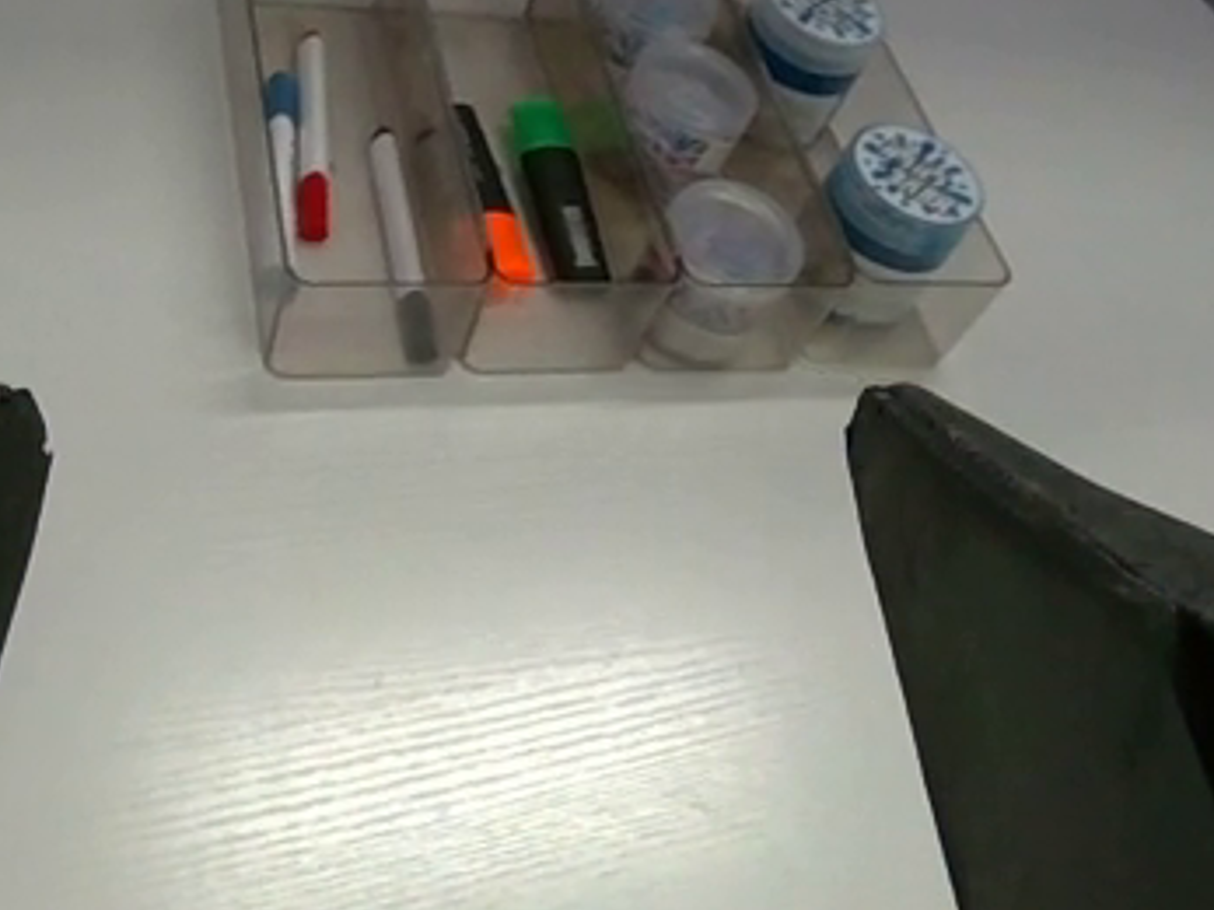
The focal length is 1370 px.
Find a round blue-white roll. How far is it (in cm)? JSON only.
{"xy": [900, 190], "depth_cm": 58.3}
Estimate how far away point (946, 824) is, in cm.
12.3
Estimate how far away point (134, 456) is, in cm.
48.9
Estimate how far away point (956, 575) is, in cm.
11.8
